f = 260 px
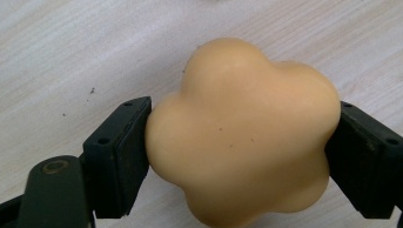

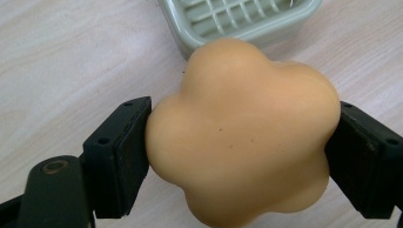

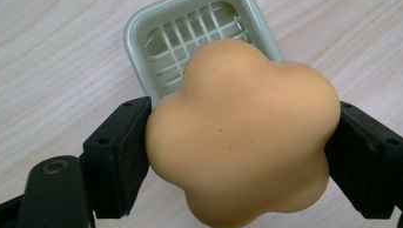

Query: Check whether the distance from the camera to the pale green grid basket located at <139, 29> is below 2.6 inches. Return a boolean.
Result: False
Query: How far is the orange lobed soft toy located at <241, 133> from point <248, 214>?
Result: Roughly 1 inch.
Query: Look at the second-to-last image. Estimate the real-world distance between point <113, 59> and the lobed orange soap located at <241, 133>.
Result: Roughly 5 inches.
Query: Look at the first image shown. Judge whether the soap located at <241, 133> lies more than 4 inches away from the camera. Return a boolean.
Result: False
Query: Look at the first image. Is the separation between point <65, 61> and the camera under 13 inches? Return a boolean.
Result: True
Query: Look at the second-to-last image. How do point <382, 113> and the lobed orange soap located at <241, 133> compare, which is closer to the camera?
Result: The lobed orange soap located at <241, 133>.
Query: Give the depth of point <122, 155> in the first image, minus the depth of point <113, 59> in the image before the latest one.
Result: -4 inches.
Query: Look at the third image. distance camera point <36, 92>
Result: Roughly 7 inches.
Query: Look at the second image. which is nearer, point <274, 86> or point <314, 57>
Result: Point <274, 86>.
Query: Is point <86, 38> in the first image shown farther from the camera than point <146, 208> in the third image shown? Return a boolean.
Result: False
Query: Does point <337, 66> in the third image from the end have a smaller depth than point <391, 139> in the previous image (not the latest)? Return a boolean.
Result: False
